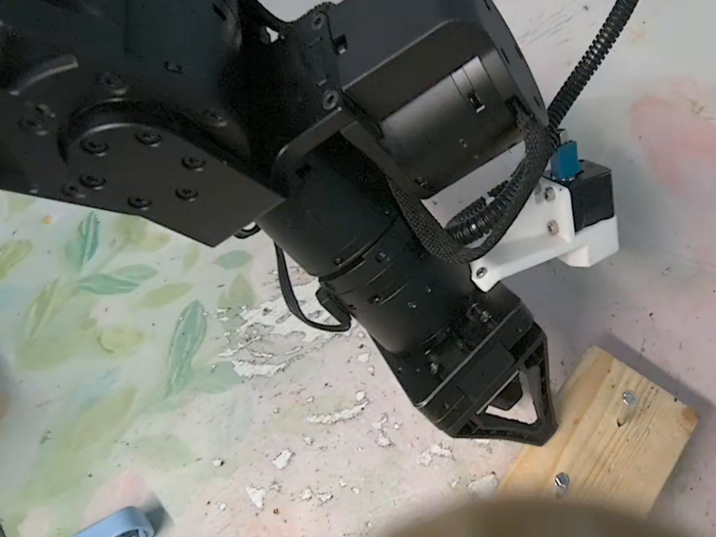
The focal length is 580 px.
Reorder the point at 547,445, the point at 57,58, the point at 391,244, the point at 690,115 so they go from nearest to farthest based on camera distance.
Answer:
the point at 57,58 → the point at 391,244 → the point at 547,445 → the point at 690,115

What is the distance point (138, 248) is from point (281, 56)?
357mm

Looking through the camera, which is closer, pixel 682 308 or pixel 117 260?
pixel 682 308

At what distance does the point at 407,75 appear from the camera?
18.3cm

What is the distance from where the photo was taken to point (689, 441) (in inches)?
13.08

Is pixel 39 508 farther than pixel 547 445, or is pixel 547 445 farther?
pixel 39 508

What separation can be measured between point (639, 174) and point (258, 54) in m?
0.345

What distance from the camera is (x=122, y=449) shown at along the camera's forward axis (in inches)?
17.42

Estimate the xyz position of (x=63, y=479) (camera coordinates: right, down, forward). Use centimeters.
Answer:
(-17.8, 12.7, 44.4)

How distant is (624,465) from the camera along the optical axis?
12.11 inches

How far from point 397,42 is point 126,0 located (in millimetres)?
68

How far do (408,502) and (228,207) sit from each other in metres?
0.235

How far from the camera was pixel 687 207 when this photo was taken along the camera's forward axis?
0.408 meters

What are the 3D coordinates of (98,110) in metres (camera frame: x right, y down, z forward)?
(-0.062, -0.037, 0.176)

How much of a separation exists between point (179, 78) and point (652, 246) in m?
0.352

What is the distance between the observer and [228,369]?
0.449m

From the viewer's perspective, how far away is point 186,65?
0.173m

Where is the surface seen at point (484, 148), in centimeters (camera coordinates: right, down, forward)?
(4.7, -4.1, 20.8)

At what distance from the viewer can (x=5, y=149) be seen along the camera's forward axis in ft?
0.610

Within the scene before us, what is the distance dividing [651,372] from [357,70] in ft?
0.960

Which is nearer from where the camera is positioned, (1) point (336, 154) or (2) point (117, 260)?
(1) point (336, 154)

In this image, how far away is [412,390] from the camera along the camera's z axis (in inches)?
10.83

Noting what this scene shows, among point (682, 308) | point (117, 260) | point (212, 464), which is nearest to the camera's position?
point (682, 308)
